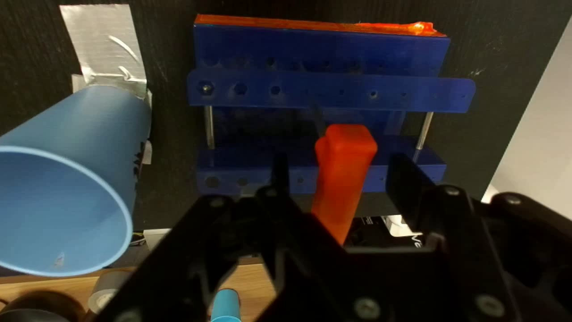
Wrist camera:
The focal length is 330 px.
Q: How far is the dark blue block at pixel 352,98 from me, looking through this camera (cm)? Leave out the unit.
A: 22.0
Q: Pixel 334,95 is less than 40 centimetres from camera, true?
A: Yep.
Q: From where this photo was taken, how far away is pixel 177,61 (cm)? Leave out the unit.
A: 27.2
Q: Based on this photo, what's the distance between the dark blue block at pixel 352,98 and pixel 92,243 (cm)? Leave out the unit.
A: 18.5
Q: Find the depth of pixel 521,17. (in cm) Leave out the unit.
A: 28.3
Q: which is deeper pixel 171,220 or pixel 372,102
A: pixel 171,220
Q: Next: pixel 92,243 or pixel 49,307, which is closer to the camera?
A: pixel 92,243
